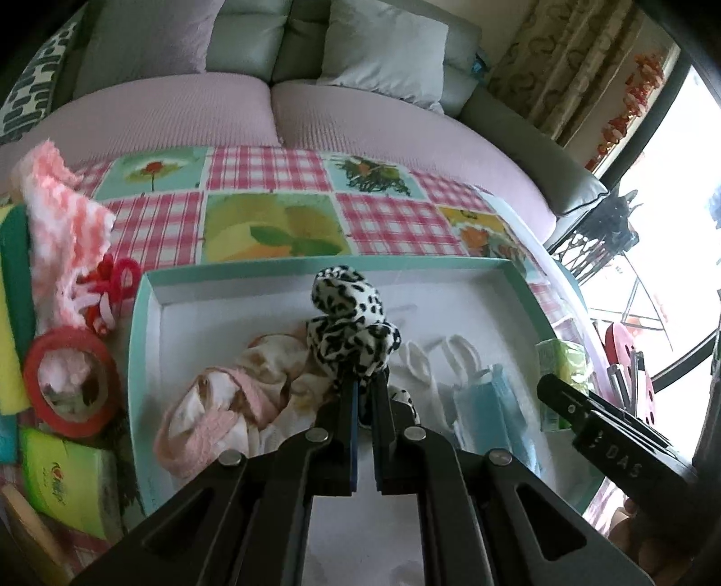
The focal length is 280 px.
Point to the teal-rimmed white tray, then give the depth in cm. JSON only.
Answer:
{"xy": [144, 343], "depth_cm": 10.6}

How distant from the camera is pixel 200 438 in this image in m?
0.08

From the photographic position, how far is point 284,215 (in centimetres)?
21.0

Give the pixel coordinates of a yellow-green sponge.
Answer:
[14,316]

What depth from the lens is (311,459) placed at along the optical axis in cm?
6.8

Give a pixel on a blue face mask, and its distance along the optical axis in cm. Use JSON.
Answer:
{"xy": [490, 406], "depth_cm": 13.9}

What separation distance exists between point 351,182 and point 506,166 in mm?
567

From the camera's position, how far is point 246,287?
0.494ft

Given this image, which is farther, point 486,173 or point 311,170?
point 486,173

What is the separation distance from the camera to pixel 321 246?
205mm

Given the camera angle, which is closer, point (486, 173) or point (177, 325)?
point (177, 325)

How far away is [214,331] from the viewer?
139 millimetres

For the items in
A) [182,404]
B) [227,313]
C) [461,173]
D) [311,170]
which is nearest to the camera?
[182,404]

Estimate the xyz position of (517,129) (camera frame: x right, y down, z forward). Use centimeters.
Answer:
(56.3, -64.4, 71.2)

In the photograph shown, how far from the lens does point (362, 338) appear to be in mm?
109

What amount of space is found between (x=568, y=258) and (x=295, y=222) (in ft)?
5.84

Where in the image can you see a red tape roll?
(68, 383)

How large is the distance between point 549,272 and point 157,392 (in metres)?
0.43

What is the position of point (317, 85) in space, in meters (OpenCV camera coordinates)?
(-0.106, -0.563, 0.518)

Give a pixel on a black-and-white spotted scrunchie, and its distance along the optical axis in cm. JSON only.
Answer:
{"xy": [349, 325], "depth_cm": 11.3}

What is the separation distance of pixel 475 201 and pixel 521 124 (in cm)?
76.3

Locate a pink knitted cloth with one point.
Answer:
(63, 226)

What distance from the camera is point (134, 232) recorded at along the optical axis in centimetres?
15.1
